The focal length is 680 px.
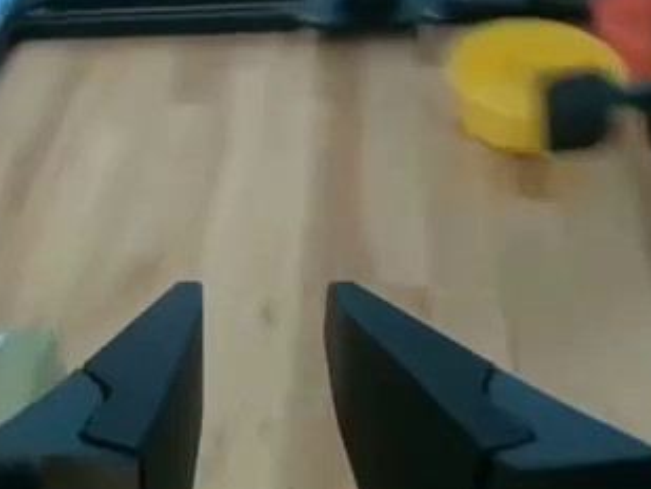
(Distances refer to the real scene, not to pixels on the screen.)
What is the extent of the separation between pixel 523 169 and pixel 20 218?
39.0 cm

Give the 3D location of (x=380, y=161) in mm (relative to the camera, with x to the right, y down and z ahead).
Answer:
(40, -66, 546)

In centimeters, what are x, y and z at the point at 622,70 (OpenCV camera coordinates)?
(21.6, -13.0, 54.1)

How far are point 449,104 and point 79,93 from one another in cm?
33.6

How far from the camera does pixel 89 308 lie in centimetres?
45.9

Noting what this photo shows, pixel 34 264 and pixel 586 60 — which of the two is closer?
pixel 34 264

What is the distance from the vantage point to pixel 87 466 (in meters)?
0.042

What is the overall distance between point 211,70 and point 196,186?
0.154m

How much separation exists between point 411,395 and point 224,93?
0.560 meters

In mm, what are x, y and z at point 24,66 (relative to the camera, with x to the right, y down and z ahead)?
(-307, -182, 648)

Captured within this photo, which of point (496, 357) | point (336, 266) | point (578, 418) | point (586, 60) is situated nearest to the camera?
point (578, 418)

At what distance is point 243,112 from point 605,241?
29.6cm

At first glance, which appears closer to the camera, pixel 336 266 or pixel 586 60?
pixel 336 266

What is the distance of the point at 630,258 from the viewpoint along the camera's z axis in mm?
482

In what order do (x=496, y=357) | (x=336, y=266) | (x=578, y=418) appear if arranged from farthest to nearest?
(x=336, y=266) → (x=496, y=357) → (x=578, y=418)

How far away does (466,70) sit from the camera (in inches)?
22.03

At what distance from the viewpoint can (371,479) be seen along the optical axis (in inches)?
3.59

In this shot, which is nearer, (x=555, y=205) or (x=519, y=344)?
(x=519, y=344)

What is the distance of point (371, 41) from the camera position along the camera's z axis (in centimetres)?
65.1

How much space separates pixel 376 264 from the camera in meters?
0.482

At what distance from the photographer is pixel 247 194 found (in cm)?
52.5

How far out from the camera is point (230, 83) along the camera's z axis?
2.026ft

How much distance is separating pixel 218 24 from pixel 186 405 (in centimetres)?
63.6
